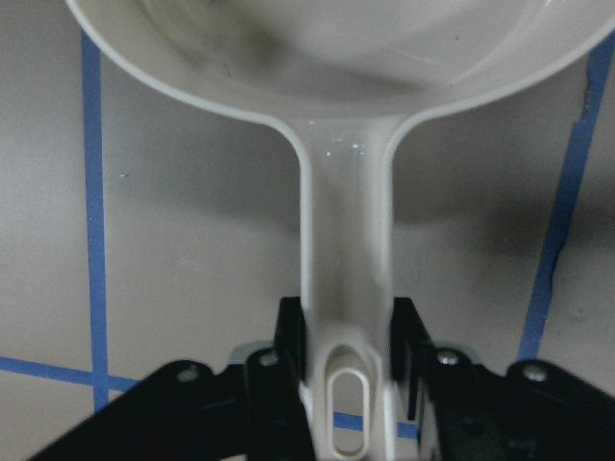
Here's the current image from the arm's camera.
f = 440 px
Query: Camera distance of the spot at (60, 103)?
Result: About 9.1in.
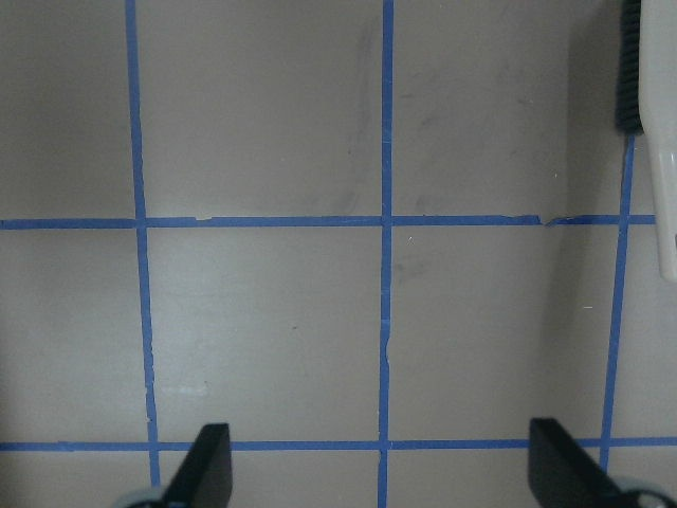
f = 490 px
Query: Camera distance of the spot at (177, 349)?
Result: About 19.8in.
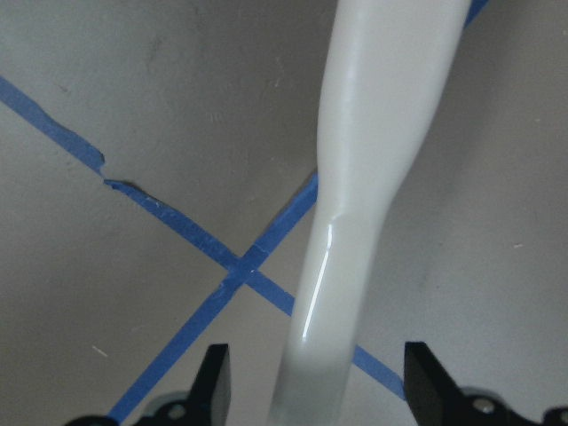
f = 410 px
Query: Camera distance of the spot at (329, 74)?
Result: About 5.2in.
